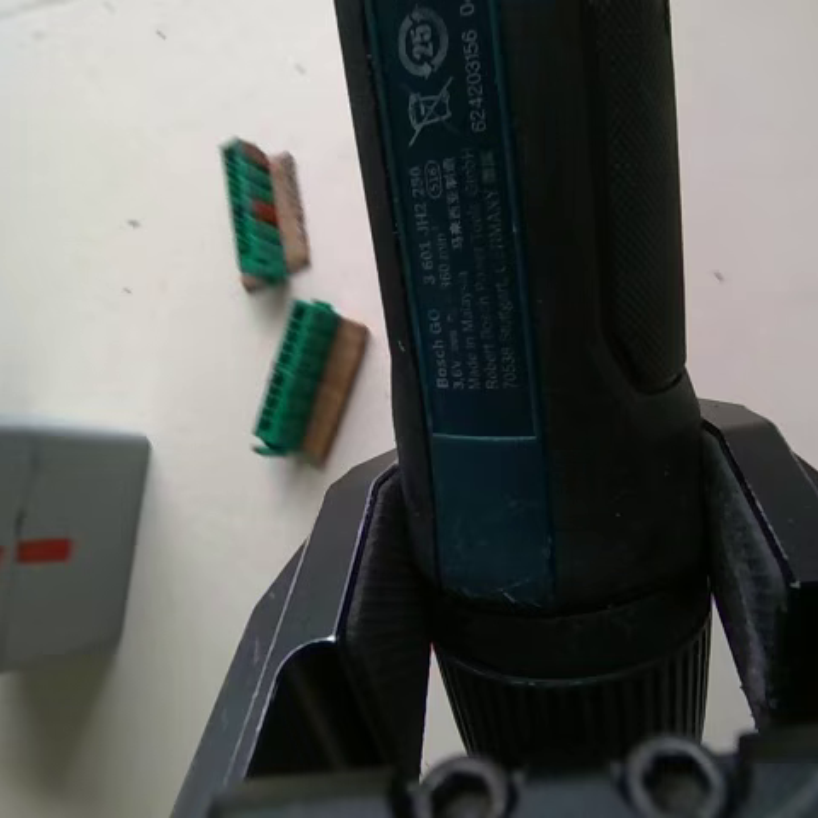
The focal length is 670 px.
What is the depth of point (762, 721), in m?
0.07
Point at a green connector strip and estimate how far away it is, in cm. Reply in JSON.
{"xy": [314, 319], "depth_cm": 18.4}
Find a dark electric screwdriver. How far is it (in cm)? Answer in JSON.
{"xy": [513, 120], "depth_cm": 5.9}
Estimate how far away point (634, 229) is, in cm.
6.4
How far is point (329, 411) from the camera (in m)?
0.19
